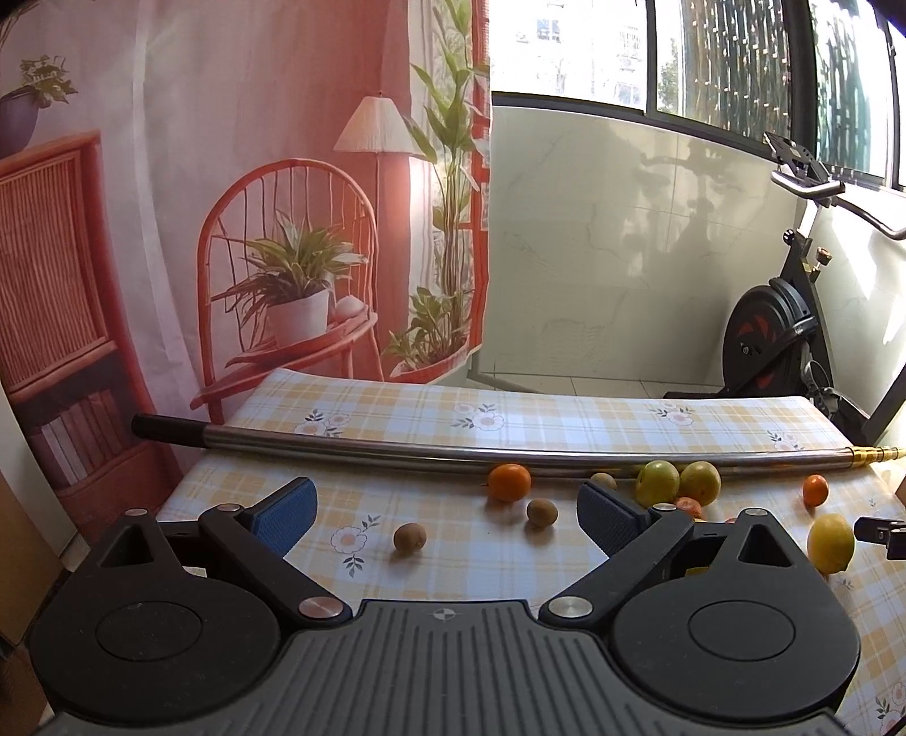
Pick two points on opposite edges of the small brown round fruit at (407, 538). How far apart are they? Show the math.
Physical size ≈ 2.8 cm
Edge pixels: (394, 545), (425, 530)
Size in the image = √((425 - 394)² + (545 - 530)²) = 34 px
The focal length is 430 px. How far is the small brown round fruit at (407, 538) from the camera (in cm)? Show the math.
Distance = focal length × physical size / size in the image = 430 × 2.8 / 34 = 35.4 cm
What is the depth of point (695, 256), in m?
1.33
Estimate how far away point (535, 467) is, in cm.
40.7
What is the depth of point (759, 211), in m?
1.22
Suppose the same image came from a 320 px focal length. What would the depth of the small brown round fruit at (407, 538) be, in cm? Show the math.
Distance = focal length × physical size / size in the image = 320 × 2.8 / 34 = 26.4 cm
